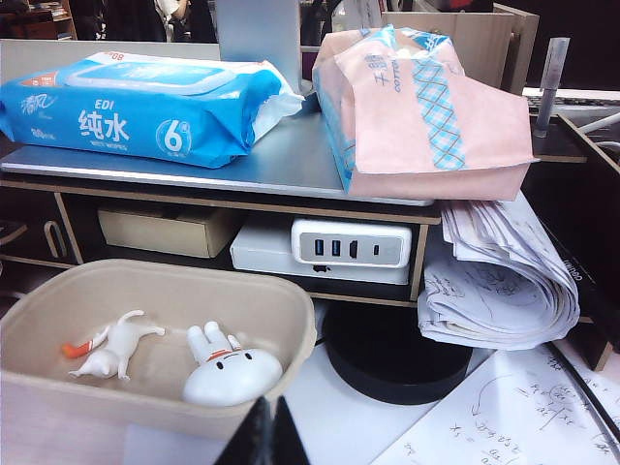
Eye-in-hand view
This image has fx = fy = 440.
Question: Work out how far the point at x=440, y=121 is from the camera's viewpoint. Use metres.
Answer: Around 0.247 meters

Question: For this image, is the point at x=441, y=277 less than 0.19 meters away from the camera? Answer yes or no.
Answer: No

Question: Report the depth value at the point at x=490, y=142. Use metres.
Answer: Around 0.244 meters

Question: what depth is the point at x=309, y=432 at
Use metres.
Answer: Around 0.257 meters

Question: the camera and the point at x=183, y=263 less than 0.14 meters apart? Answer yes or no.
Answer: No

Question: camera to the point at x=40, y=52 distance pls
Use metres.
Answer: Around 0.499 meters

